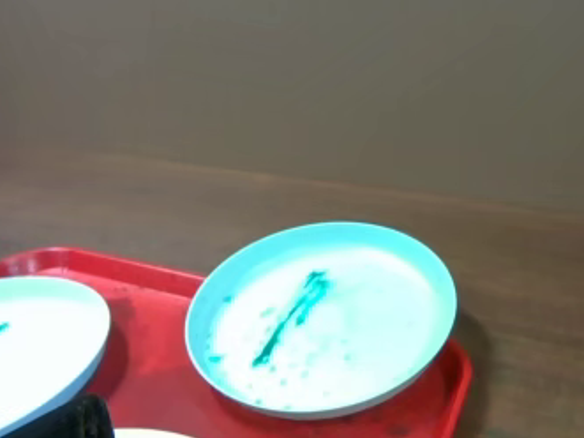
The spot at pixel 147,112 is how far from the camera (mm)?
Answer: Roughly 773 mm from the viewpoint.
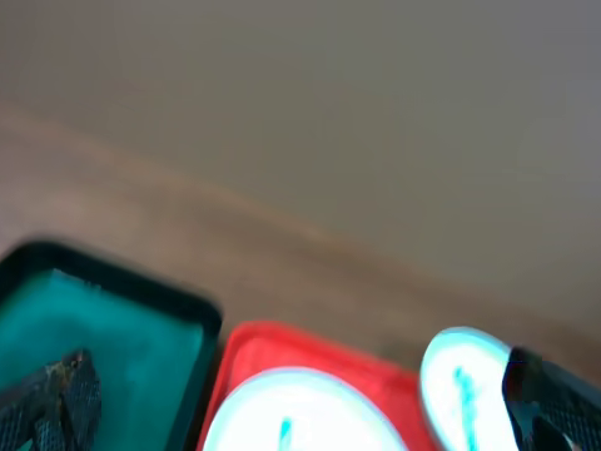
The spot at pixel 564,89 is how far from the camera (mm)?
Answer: Roughly 528 mm from the viewpoint.
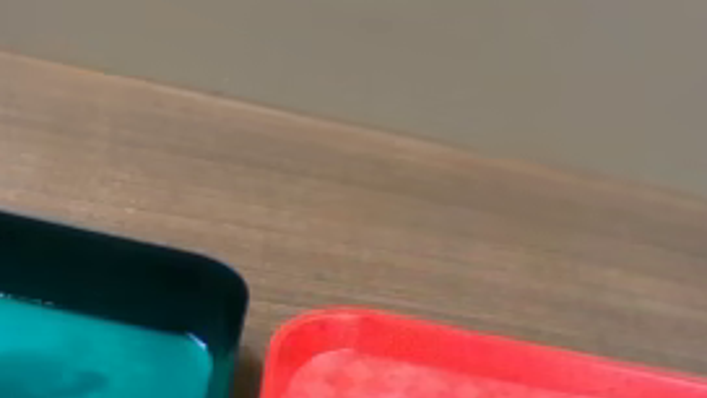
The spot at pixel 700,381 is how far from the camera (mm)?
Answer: Roughly 416 mm from the viewpoint.
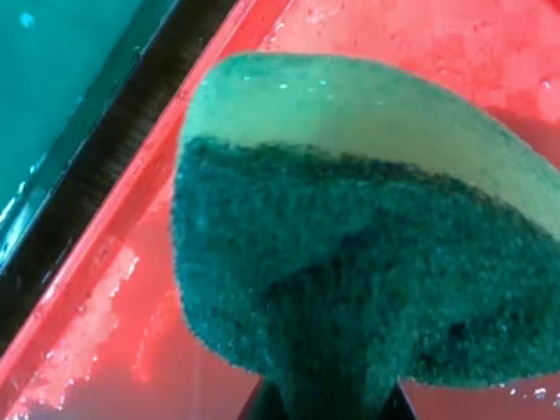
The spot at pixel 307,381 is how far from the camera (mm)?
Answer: Roughly 73 mm from the viewpoint.
